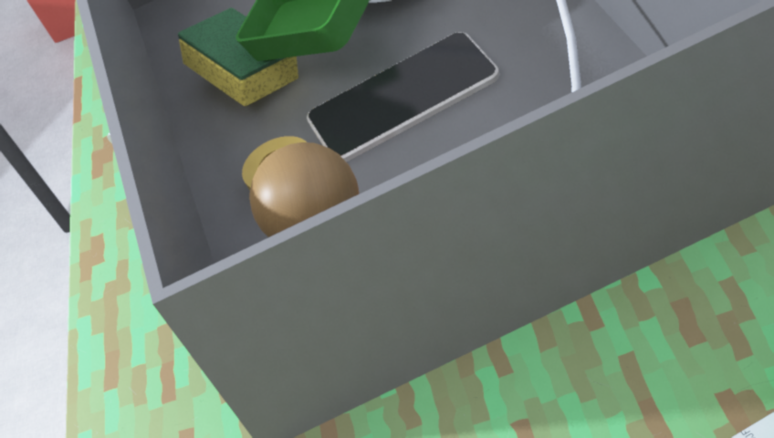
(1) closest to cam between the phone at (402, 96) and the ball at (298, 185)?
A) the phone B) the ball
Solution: B)
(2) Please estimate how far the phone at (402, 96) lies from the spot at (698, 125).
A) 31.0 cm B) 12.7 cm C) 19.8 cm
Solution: A)
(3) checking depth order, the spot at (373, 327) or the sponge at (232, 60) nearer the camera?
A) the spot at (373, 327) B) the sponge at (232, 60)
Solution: A)
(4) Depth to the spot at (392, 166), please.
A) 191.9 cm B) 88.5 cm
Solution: B)
